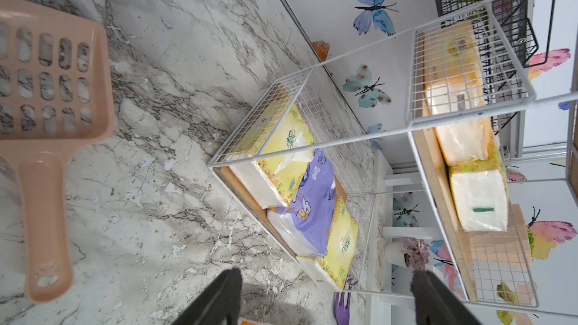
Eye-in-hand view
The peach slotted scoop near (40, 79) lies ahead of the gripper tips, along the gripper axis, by 12.4 cm.
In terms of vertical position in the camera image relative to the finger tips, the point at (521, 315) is further down.
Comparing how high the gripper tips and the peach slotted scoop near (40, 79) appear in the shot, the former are lower.
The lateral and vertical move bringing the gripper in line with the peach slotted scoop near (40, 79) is 21.3 cm to the left and 4.2 cm up.
